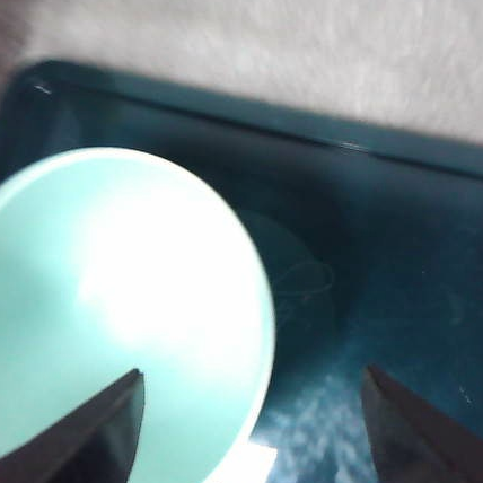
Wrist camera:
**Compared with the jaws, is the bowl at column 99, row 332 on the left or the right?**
left

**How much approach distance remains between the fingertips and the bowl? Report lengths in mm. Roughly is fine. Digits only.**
88

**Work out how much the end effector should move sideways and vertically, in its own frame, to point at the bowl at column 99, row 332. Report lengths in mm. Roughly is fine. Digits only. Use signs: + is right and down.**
[-65, 34]

